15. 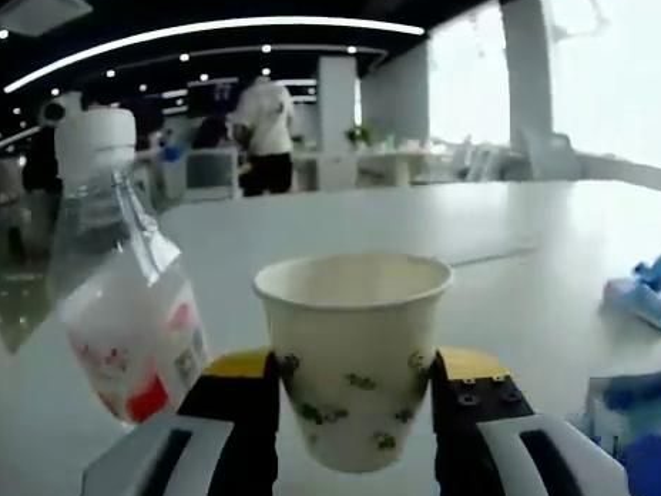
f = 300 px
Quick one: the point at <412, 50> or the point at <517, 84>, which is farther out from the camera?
point at <412, 50>
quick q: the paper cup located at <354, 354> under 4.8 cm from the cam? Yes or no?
No
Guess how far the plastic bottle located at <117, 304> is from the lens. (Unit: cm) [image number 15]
7.7
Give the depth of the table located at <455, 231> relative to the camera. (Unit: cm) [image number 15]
50.2
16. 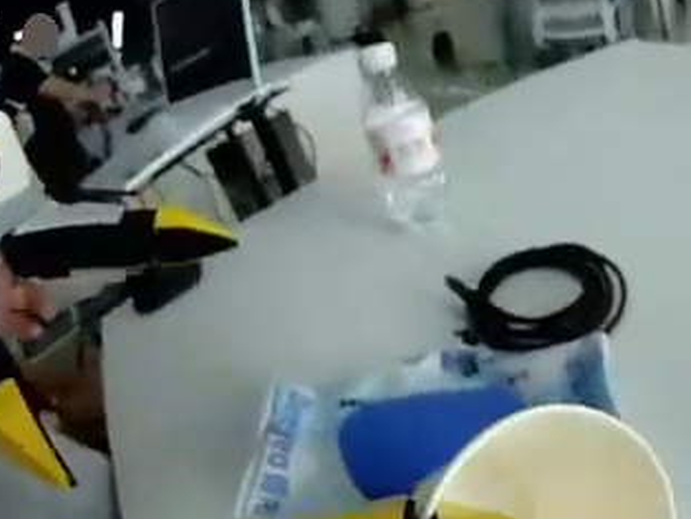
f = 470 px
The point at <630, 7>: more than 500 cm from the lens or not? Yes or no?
No
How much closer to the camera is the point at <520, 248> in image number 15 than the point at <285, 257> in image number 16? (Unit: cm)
9.9
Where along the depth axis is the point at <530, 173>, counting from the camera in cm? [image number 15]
114.4
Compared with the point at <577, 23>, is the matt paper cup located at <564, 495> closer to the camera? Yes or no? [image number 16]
Yes
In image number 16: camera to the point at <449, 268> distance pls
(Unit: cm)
37.5
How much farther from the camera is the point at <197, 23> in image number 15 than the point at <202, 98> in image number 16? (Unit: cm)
201.4
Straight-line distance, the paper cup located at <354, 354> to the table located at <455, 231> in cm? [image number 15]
47.7
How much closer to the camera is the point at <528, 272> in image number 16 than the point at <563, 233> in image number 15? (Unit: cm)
11.7
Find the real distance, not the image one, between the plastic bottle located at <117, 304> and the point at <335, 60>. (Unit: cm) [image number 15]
601.7
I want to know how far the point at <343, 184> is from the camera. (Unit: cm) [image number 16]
61.2
